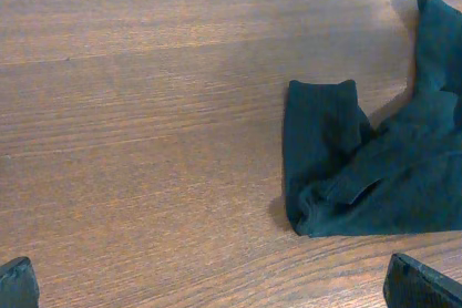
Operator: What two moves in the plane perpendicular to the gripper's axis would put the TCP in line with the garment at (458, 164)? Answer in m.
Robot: Move 0.244 metres to the right and 0.099 metres down.
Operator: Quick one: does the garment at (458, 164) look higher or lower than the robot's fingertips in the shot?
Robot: In the shot, the garment at (458, 164) appears higher than the robot's fingertips.
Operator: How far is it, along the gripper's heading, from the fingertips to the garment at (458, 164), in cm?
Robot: It's 24.2 centimetres.
